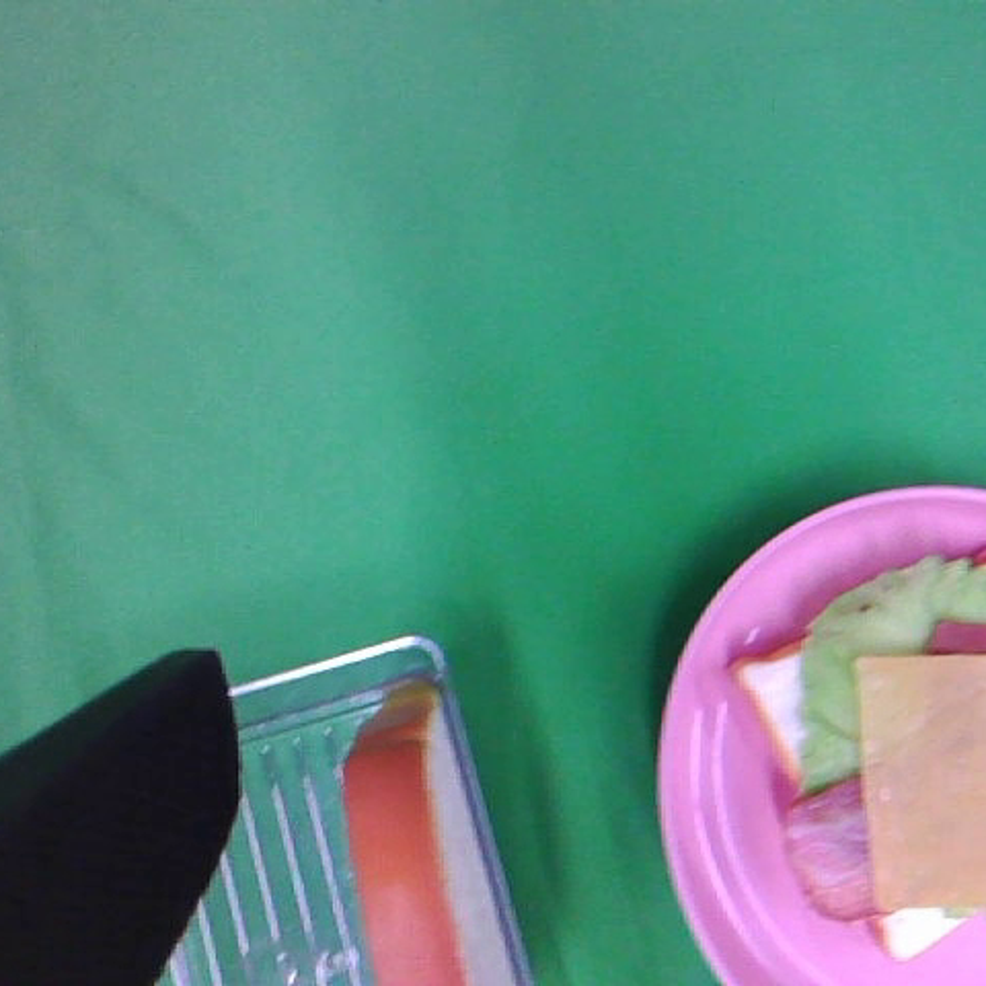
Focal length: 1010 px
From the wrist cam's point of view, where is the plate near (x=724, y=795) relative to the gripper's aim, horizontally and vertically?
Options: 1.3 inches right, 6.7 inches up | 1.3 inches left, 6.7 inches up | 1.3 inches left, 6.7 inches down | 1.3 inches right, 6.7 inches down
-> 1.3 inches right, 6.7 inches down
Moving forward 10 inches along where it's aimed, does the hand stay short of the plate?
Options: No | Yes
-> No
